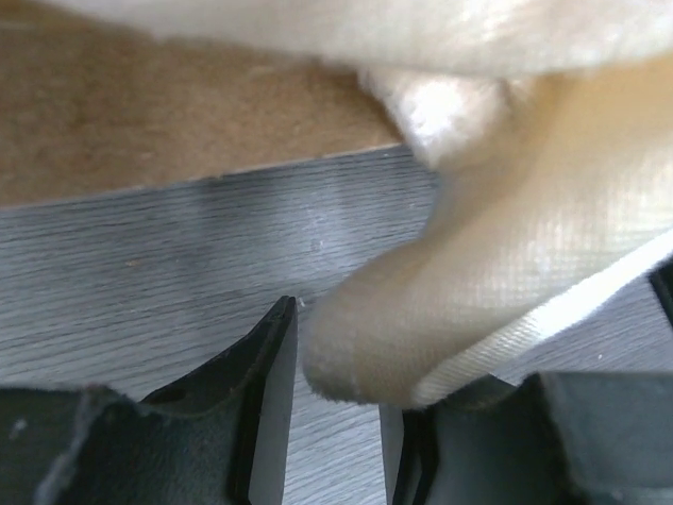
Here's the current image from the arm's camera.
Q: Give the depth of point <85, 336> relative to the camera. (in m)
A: It's 0.143 m away.
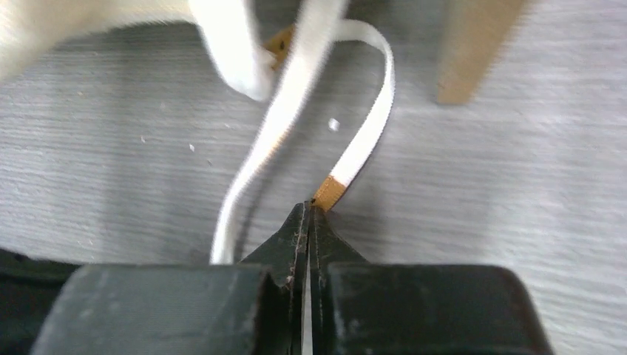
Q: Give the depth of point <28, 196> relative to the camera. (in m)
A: It's 0.211 m away.
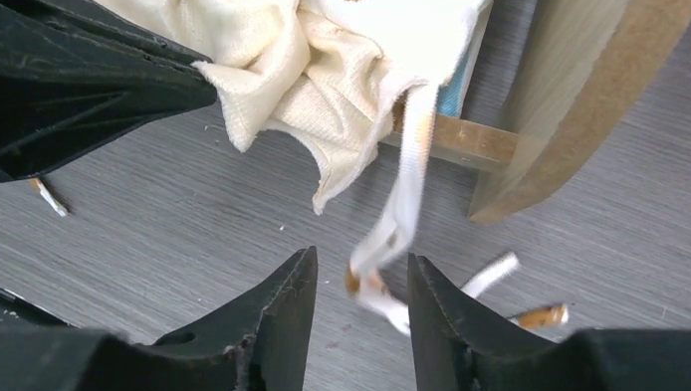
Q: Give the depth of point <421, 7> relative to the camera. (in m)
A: It's 0.165 m away.
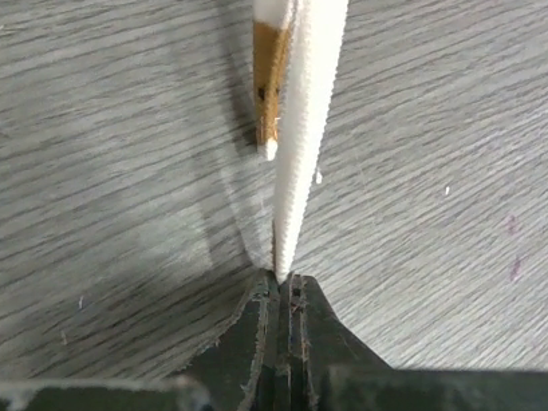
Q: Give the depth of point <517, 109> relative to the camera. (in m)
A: It's 0.203 m away.
